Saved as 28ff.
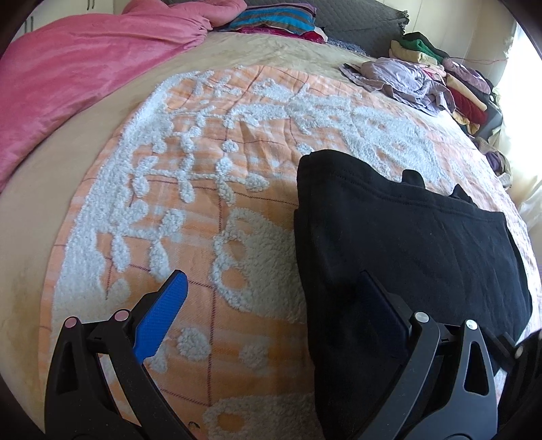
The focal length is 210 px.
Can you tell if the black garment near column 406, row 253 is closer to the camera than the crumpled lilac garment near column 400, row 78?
yep
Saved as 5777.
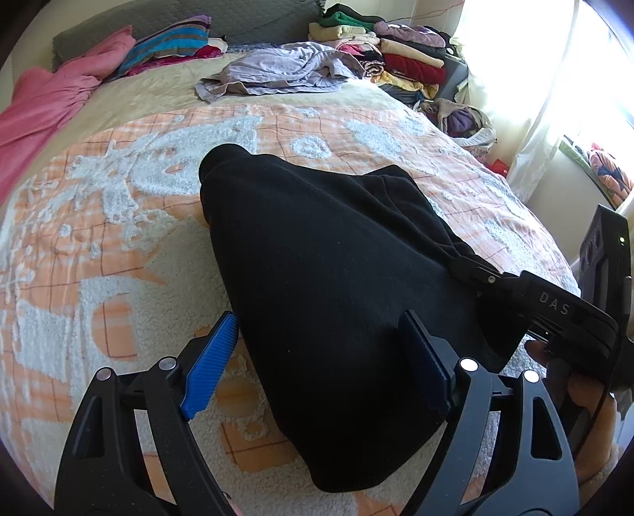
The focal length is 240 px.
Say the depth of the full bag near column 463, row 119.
109.6 cm.
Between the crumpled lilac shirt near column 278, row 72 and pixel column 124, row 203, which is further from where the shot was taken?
It's the crumpled lilac shirt near column 278, row 72.
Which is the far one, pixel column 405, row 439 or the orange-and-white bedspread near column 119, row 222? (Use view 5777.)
The orange-and-white bedspread near column 119, row 222.
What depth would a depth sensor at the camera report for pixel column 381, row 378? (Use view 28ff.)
Depth: 7.6 cm.
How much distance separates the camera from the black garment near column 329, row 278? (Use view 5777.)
Looks like 12.5 cm.
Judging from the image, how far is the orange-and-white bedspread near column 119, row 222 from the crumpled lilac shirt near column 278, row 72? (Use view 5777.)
Straight line: 57.6 cm.
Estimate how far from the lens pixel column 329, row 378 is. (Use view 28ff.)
I'd estimate 7.9 cm.
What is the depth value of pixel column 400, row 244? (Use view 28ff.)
About 12.6 cm from the camera.
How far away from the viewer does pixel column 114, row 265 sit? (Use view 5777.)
Roughly 16.6 cm from the viewpoint.
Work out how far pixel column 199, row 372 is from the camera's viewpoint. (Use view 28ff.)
The depth is 9.0 cm.
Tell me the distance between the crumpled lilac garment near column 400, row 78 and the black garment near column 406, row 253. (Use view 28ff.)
Best guess: 68.4 cm.
